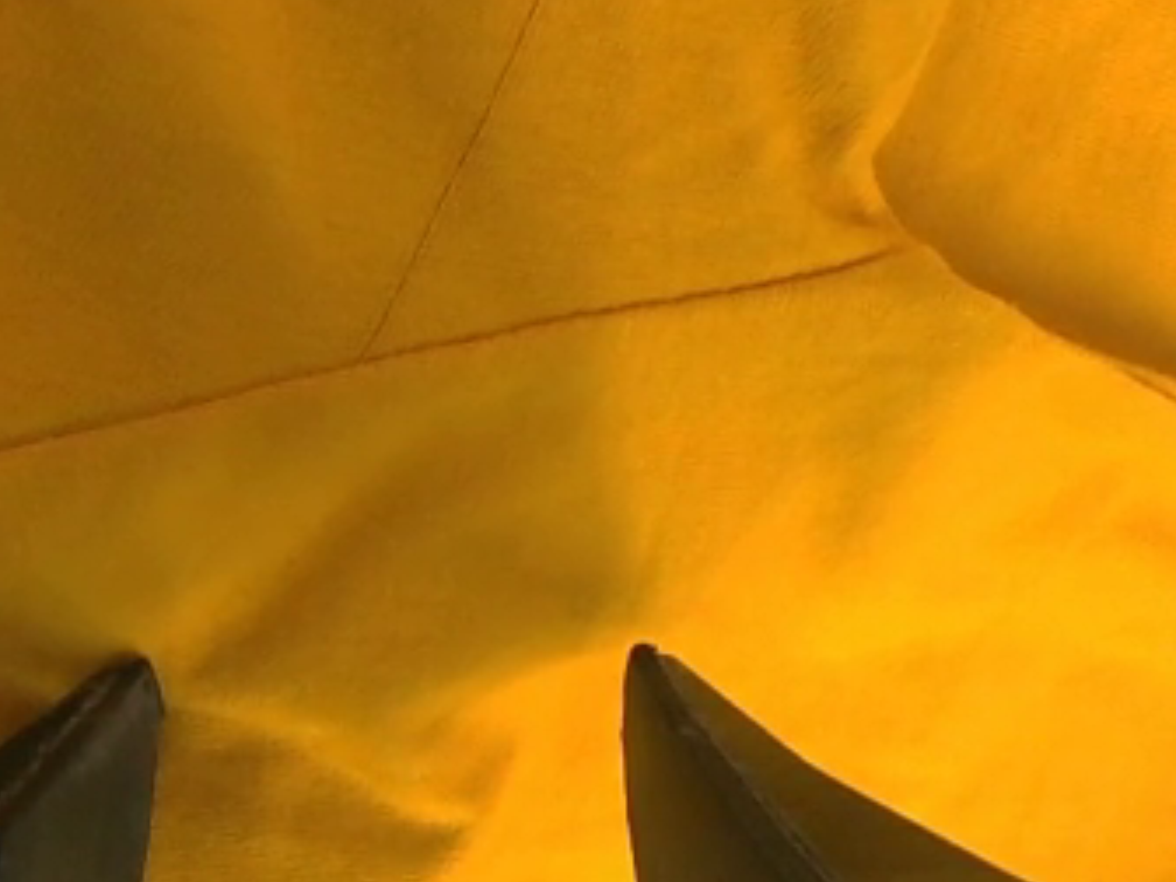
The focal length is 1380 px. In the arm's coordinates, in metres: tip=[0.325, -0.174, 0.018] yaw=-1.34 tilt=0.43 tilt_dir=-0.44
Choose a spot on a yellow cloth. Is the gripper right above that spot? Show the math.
Yellow cloth: pixel (369, 197)
Where the gripper would land: (378, 685)
Offset right in the picture: about 0.000 m
Offset up in the picture: about 0.053 m
Picture right, in the arm's axes = (cos(yaw), sin(yaw)) = (cos(-1.34), sin(-1.34)) = (0.229, -0.973)
Picture up, in the arm's axes = (-sin(yaw), cos(yaw)) = (0.973, 0.229)
Move = offset right * picture right + offset up * picture up = 0.000 * (0.229, -0.973) + 0.053 * (0.973, 0.229) = (0.052, 0.012) m
New position = tip + move = (0.325, -0.174) + (0.052, 0.012) = (0.377, -0.162) m
Length of the move = sqrt(0.052^2 + 0.012^2) = 0.053 m
Lined up (within 0.02 m)? 0.053 >= 0.02, so no
